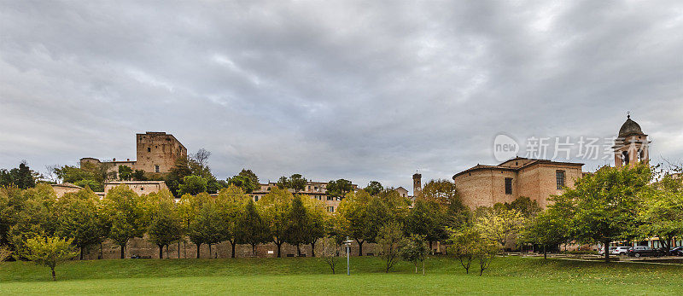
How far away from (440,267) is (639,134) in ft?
139

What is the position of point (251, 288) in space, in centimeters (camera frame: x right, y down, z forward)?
(-539, 843, 2516)

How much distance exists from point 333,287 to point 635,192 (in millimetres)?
26661

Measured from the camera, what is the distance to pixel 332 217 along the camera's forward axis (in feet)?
185

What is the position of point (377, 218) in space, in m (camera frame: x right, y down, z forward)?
(4.50, 8.79, 52.12)

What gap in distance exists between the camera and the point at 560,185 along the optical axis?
246 ft

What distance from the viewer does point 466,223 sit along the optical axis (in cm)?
5325

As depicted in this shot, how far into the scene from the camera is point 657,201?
2878 centimetres

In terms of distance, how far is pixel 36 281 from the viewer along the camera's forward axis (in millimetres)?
36062

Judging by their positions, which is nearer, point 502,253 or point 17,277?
point 17,277

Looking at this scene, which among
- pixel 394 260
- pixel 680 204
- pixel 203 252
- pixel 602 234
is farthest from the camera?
pixel 203 252

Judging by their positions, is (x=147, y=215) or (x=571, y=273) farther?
(x=147, y=215)

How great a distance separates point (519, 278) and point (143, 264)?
38004mm

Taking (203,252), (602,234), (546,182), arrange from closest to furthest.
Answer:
(602,234) → (203,252) → (546,182)

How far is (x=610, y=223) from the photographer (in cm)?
3256

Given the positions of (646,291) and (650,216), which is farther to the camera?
(650,216)

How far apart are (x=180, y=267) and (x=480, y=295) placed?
114 ft

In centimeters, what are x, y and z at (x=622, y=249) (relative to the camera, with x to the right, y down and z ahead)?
(3124, 1128, 4669)

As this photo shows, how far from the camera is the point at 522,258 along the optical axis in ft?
145

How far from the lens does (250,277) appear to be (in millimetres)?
36219

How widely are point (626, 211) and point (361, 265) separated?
25.5 m

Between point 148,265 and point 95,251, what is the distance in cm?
1641

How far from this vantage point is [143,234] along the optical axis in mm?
55406
